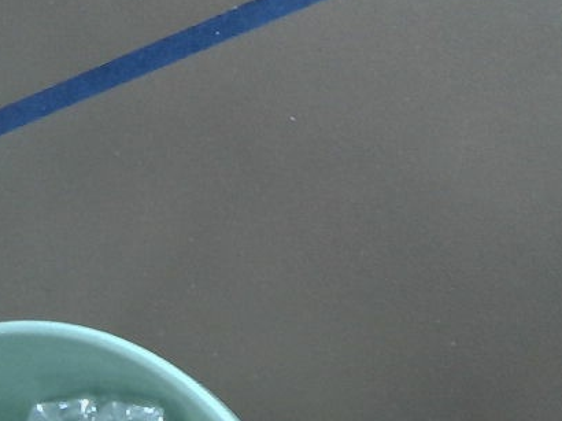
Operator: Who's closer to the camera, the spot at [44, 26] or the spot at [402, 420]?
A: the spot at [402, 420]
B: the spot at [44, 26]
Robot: A
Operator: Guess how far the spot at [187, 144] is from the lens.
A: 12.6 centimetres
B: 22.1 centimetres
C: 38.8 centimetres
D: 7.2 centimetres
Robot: B
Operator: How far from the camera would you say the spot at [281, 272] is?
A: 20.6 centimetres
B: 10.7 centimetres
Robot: A
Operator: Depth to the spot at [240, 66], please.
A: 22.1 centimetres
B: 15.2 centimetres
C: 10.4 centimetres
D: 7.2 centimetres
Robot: A
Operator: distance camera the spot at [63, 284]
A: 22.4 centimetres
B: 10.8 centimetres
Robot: A
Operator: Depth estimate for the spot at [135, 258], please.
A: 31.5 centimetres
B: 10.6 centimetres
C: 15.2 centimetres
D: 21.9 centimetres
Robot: D
